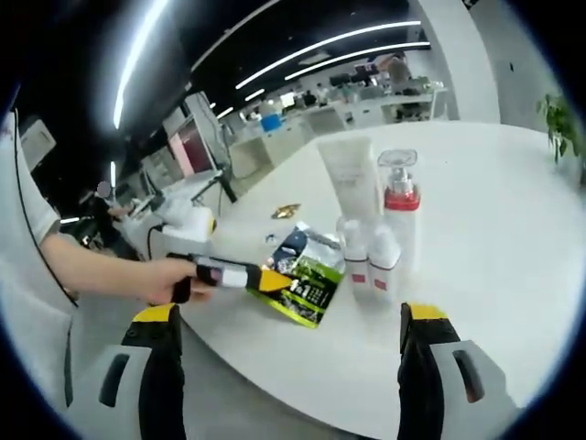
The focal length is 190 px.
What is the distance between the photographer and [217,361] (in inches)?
8.66

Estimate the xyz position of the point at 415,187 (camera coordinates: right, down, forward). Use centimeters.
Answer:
(11.8, -3.2, 15.4)

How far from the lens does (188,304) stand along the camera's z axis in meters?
0.347

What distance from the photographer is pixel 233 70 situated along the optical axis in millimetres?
3433

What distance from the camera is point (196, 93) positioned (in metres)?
3.523

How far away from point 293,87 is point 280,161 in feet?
9.228

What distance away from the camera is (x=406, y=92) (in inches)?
79.88

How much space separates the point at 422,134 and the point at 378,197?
2.358 feet

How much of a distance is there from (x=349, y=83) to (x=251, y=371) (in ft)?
17.064

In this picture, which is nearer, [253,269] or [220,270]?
[220,270]

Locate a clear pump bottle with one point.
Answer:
(400,206)

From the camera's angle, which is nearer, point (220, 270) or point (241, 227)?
point (220, 270)

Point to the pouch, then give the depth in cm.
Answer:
(307, 275), 27.6 cm

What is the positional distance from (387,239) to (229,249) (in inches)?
15.57

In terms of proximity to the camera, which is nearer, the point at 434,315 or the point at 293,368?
the point at 434,315

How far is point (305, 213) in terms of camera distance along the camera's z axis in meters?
0.466

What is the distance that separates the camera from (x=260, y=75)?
3927 mm

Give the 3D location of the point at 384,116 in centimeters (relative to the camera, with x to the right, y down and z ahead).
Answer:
(112.3, -124.2, 187.6)

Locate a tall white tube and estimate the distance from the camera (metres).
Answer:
(352, 179), 0.190 metres

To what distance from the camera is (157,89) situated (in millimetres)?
449
